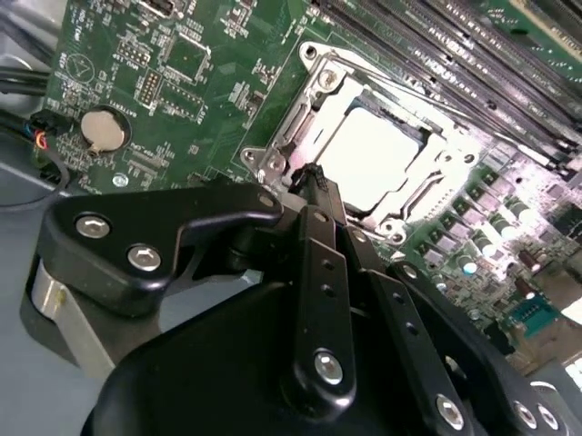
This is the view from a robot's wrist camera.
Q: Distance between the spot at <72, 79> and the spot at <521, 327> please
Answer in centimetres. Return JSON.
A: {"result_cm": 29.5}
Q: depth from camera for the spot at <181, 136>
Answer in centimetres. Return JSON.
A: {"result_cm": 17.8}
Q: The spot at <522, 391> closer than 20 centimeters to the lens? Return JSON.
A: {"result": true}
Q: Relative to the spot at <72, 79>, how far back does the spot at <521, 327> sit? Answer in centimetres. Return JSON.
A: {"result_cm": 6.9}
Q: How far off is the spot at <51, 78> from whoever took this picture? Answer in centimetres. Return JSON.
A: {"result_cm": 16.4}
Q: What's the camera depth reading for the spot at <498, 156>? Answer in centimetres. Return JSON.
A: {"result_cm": 18.1}
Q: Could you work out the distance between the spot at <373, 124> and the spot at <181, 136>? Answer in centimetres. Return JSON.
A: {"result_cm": 9.3}
